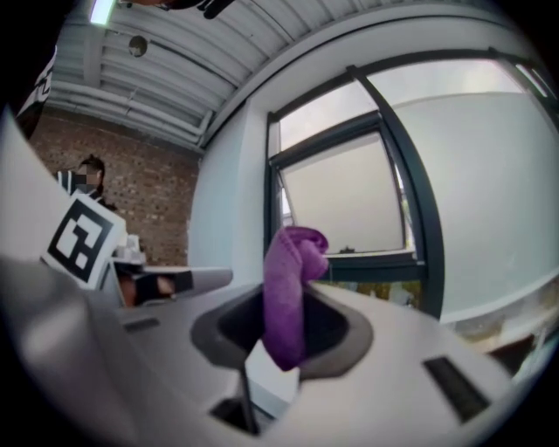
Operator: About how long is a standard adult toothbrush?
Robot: A standard adult toothbrush is about 19 centimetres long.
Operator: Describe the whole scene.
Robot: A wide fisheye view shows a gripper holding a soft purple item above a pale surface. Behind it are large dark-framed windows, a brick wall and a white ribbed ceiling. A person with dark hair is partly visible on the left, near a black-and-white square marker.
Operator: Find the depth of point (236, 207).
Robot: 73.9cm
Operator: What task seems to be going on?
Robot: Picking up or moving a purple cloth.
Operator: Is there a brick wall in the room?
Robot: Yes, in the background.
